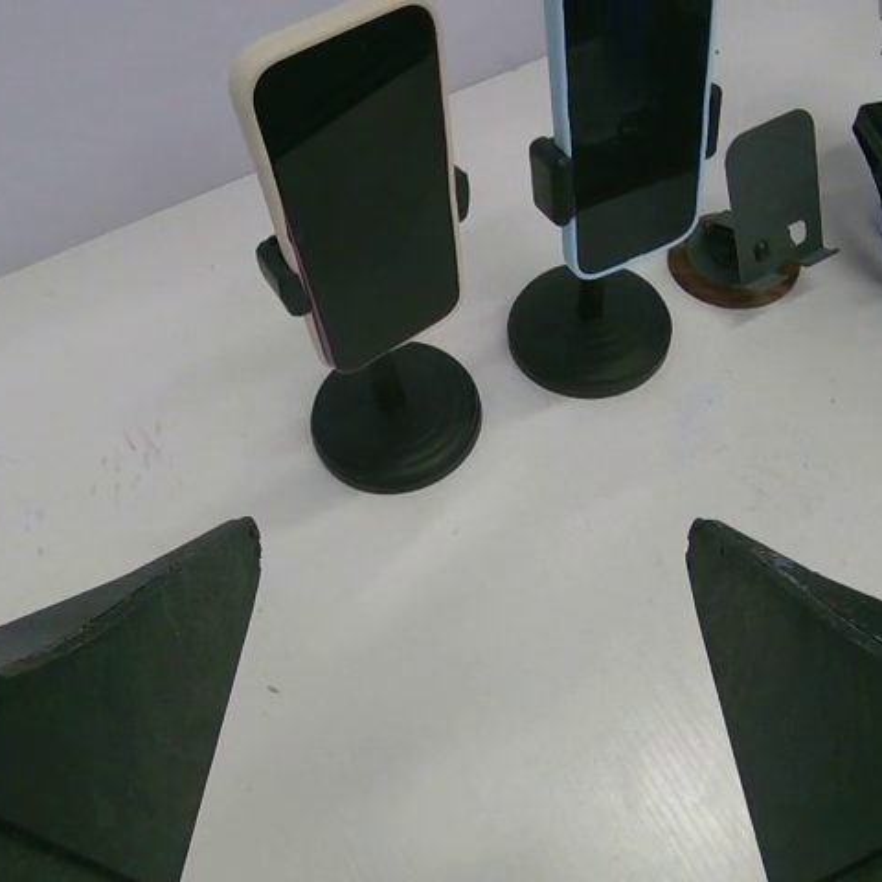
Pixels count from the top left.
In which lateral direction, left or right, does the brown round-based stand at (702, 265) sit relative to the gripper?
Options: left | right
right
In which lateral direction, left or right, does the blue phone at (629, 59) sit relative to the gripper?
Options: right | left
right
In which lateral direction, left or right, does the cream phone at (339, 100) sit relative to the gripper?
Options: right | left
left
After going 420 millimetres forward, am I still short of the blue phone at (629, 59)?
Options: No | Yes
No
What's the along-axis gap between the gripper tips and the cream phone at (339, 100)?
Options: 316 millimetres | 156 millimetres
156 millimetres
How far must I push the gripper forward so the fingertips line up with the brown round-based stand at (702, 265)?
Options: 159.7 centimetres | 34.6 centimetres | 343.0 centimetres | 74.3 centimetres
34.6 centimetres
